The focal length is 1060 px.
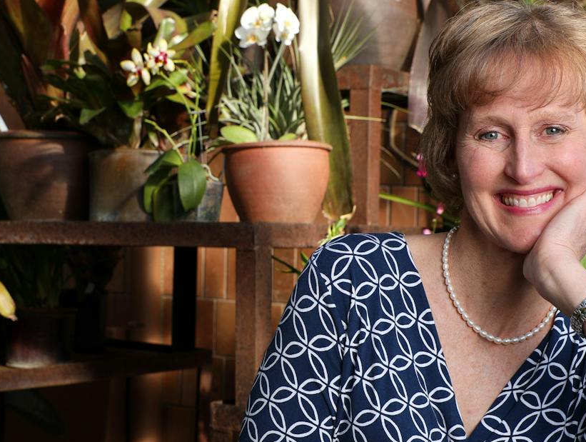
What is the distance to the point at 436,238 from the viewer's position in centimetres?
147

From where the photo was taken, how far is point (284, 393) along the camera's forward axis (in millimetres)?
1288

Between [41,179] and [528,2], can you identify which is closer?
[528,2]

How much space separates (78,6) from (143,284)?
1463mm

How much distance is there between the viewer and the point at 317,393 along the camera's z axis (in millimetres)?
1298

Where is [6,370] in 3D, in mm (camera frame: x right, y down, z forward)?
(-607, 317, 2221)

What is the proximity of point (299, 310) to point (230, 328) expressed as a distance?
1.97m

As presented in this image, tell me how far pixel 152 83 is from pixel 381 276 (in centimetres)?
88

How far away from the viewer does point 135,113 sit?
213 centimetres

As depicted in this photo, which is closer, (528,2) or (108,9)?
(528,2)

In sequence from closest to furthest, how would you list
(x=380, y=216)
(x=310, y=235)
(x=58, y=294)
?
(x=310, y=235) < (x=58, y=294) < (x=380, y=216)

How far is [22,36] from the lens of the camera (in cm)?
224

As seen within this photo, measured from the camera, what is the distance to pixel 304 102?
2011mm

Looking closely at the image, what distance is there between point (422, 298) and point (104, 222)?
87cm

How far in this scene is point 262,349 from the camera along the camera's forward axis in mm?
1888

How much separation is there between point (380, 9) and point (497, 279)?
116cm

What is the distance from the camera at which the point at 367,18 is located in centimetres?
239

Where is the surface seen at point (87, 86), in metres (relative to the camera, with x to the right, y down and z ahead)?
(-0.41, -0.27, 2.13)

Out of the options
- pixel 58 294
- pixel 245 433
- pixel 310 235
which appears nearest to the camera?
pixel 245 433

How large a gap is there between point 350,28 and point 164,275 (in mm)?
1383

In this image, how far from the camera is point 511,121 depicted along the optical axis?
1.29m

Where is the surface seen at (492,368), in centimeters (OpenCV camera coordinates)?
(26, 19, 137)

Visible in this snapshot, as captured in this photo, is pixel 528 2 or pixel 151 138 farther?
pixel 151 138
